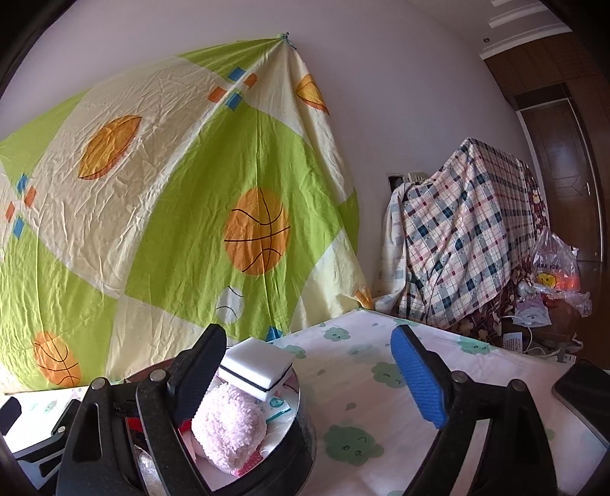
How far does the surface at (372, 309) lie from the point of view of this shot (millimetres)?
517

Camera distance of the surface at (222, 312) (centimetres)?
42

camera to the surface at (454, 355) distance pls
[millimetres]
253

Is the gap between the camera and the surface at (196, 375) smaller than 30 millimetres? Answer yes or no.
No

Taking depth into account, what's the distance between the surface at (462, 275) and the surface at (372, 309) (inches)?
9

